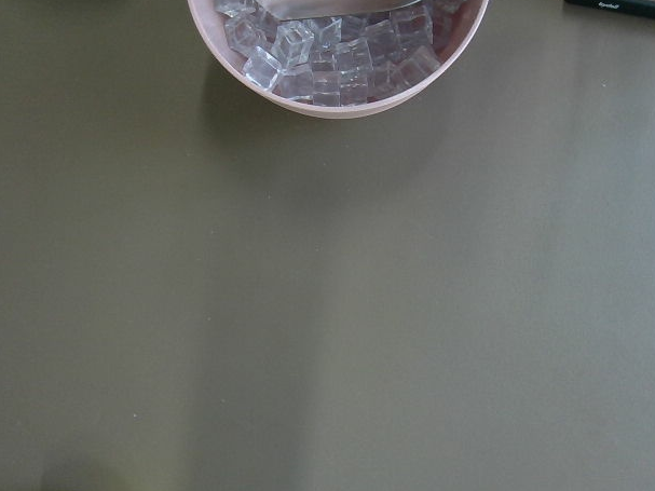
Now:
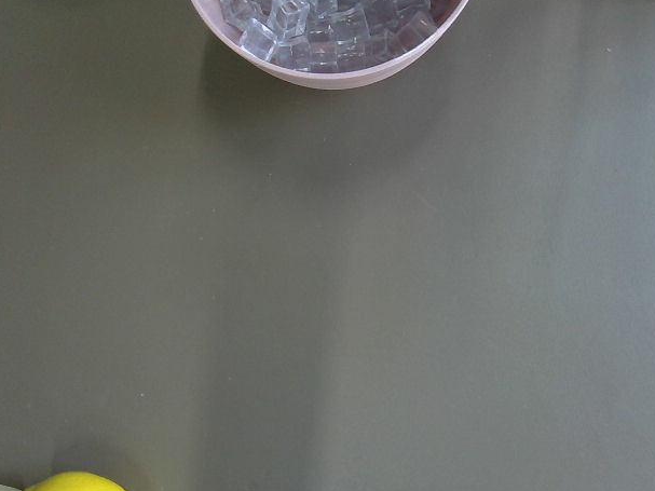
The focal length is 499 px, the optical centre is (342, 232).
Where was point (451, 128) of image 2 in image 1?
[449, 157]
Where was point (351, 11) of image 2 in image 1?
[355, 42]
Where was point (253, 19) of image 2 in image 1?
[257, 48]
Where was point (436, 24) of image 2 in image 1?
[438, 59]
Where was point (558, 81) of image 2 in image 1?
[554, 114]
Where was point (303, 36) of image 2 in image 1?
[307, 64]
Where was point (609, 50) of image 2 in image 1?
[604, 85]
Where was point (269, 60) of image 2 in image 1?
[272, 89]
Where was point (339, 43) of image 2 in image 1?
[342, 73]
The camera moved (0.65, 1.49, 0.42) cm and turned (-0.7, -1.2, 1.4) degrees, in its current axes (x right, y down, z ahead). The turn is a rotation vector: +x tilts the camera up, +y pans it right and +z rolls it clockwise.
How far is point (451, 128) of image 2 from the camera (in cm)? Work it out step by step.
Same point in image 1: (449, 157)
Lens distortion: small
With the camera's turn undone = (449, 157) rotated by (0.7, 1.2, -1.4) degrees = (458, 148)
Parallax in y = 148 - 128 = 20 px
Pixels from centre = 148 - 232 = -84 px
Depth = (focal length · move down - pixels from centre · move ahead) / parallax = (499 · 1.49 - (-84) · 0.42) / 20 = (743.51 - (-35.28)) / 20 = 778.79 / 20 = 38.9 cm
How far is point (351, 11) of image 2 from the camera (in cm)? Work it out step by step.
Same point in image 1: (355, 42)
Lens distortion: small
With the camera's turn undone = (355, 42) rotated by (0.7, 1.2, -1.4) degrees = (361, 34)
Parallax in y = 34 - 11 = 23 px
Pixels from centre = 34 - 232 = -198 px
Depth = (focal length · move down - pixels from centre · move ahead) / parallax = (499 · 1.49 - (-198) · 0.42) / 23 = (743.51 - (-83.16)) / 23 = 826.67 / 23 = 35.9 cm
